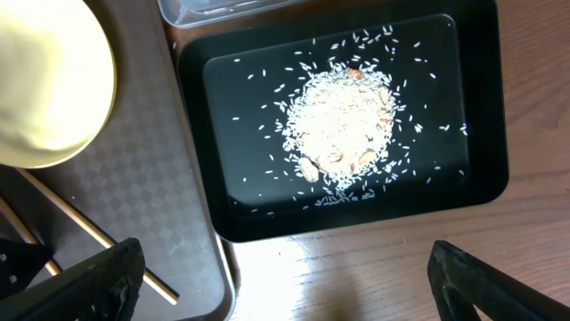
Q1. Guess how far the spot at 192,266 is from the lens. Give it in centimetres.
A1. 31 cm.

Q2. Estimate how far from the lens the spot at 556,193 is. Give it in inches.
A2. 12 in.

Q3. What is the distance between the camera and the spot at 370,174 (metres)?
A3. 0.30 m.

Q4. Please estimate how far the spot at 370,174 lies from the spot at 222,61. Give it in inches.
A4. 7 in.

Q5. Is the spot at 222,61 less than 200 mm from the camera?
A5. No.

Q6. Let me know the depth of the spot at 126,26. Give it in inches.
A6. 11 in.

